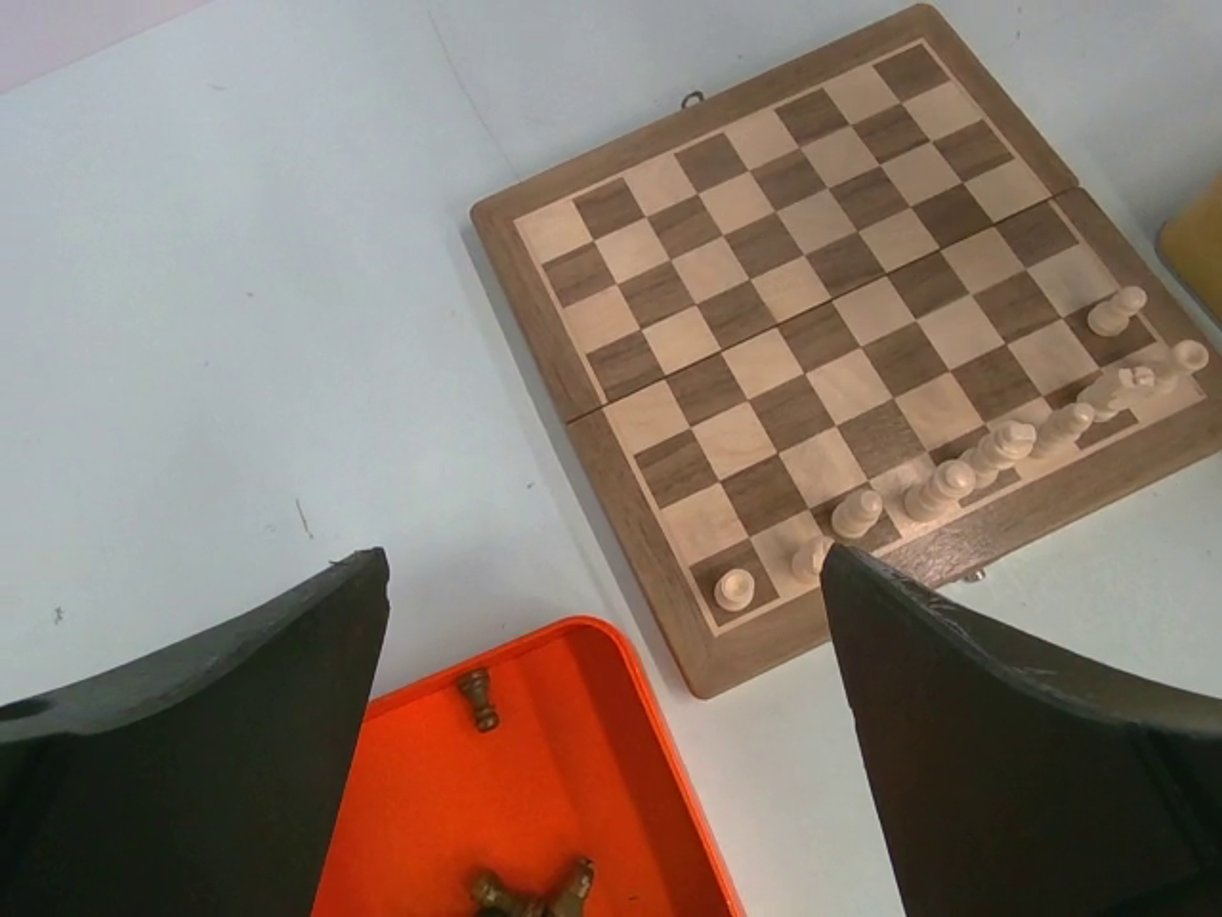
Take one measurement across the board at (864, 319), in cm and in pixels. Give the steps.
True size ≈ 28.3 cm
Edge pixels: (581, 456), (1096, 209)
Apparent size = √((1096 - 581)² + (456 - 209)²) = 571 px
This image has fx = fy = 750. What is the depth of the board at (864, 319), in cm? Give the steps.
Depth = focal length × true size / apparent size = 750 × 28.3 / 571 = 37.2 cm
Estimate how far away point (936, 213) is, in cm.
37.6
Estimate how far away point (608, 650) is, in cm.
34.7
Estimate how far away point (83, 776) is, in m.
0.064
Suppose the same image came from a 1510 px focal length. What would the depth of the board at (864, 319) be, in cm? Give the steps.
Depth = focal length × true size / apparent size = 1510 × 28.3 / 571 = 74.8 cm
